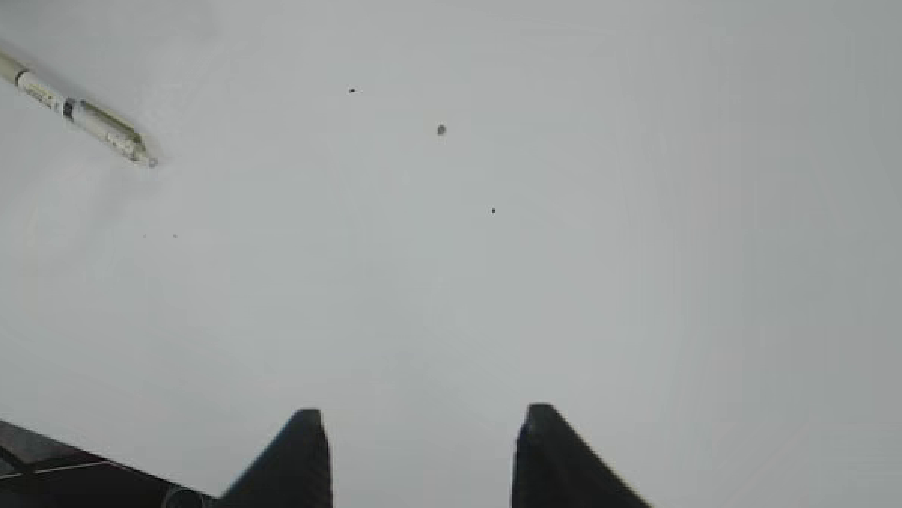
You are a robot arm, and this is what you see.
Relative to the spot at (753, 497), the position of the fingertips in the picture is higher.
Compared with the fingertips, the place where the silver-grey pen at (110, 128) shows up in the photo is higher.
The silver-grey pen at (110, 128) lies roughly 367 millimeters from the fingertips.
